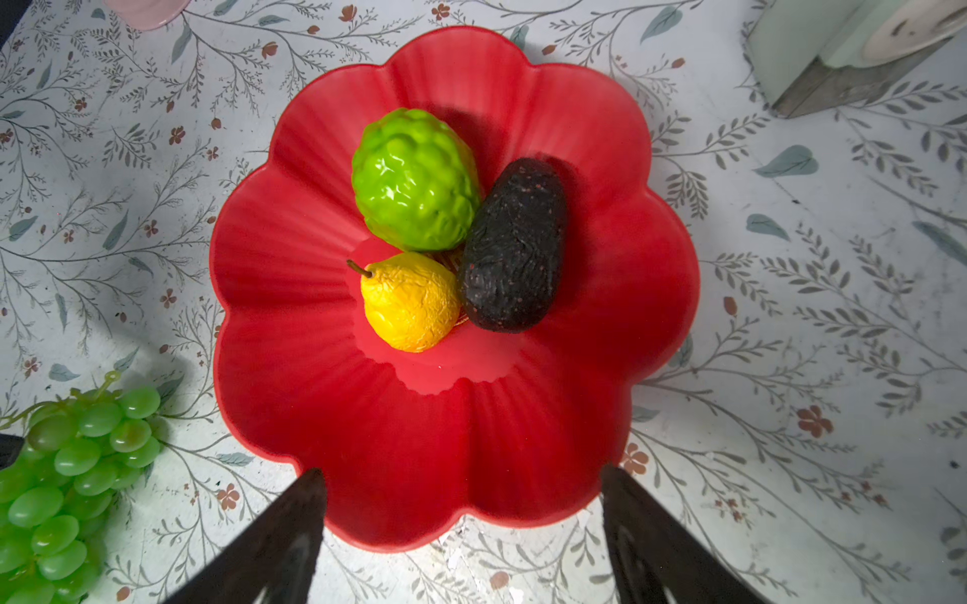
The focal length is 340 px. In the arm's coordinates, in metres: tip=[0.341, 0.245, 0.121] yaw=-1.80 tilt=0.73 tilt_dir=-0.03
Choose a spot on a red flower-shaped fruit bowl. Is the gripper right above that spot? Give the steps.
Red flower-shaped fruit bowl: pixel (485, 426)
Going straight down, the gripper lands at: (492, 441)
Error right in the picture ≈ -0.005 m
Error up in the picture ≈ 0.006 m
Picture right, in the arm's axes = (cos(yaw), sin(yaw)) = (cos(-1.80), sin(-1.80)) = (-0.227, -0.974)
Picture up, in the arm's axes = (-sin(yaw), cos(yaw)) = (0.974, -0.227)
Move = error right · picture right + error up · picture up = -0.005 · (-0.227, -0.974) + 0.006 · (0.974, -0.227) = (0.007, 0.004) m
Goal = tip + move = (0.341, 0.245) + (0.007, 0.004) = (0.348, 0.249) m
Length of the move = √(0.007² + 0.004²) = 0.008 m
Lined up (within 0.02 m)? 0.008 < 0.02, so yes
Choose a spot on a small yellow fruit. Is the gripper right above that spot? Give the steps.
Small yellow fruit: pixel (408, 286)
Going straight down, the gripper lands at: (492, 441)
Error right in the picture ≈ -0.037 m
Error up in the picture ≈ 0.071 m
Picture right, in the arm's axes = (cos(yaw), sin(yaw)) = (cos(-1.80), sin(-1.80)) = (-0.227, -0.974)
Picture up, in the arm's axes = (-sin(yaw), cos(yaw)) = (0.974, -0.227)
Move = error right · picture right + error up · picture up = -0.037 · (-0.227, -0.974) + 0.071 · (0.974, -0.227) = (0.078, 0.020) m
Goal = tip + move = (0.341, 0.245) + (0.078, 0.020) = (0.419, 0.265) m
Length of the move = √(0.078² + 0.020²) = 0.081 m
Lined up (within 0.02 m)? 0.081 ≥ 0.02, so no
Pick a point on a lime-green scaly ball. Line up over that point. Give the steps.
Lime-green scaly ball: pixel (414, 168)
Going straight down, the gripper lands at: (492, 441)
Error right in the picture ≈ -0.029 m
Error up in the picture ≈ 0.120 m
Picture right, in the arm's axes = (cos(yaw), sin(yaw)) = (cos(-1.80), sin(-1.80)) = (-0.227, -0.974)
Picture up, in the arm's axes = (-sin(yaw), cos(yaw)) = (0.974, -0.227)
Move = error right · picture right + error up · picture up = -0.029 · (-0.227, -0.974) + 0.120 · (0.974, -0.227) = (0.123, 0.001) m
Goal = tip + move = (0.341, 0.245) + (0.123, 0.001) = (0.464, 0.246) m
Length of the move = √(0.123² + 0.001²) = 0.123 m
Lined up to begin with (within 0.02 m)? 0.123 ≥ 0.02, so no
